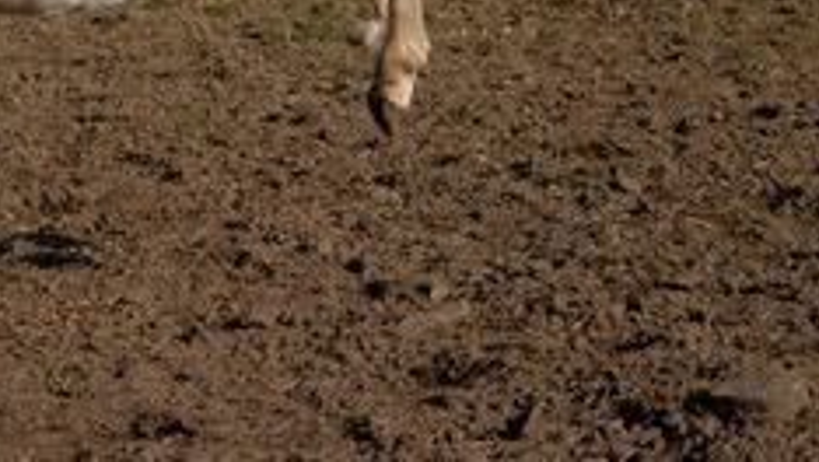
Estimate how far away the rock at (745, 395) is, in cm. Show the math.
Edges: (694, 391), (812, 401)
Real size ≈ 24.6 cm
Size in the image = sqrt((812 - 694)^2 + (401 - 391)^2) = 118 px
Focal length ≈ 2430 px
Distance = focal length * real size / size in the image = 2430 * 24.6 / 118 = 506.6 cm
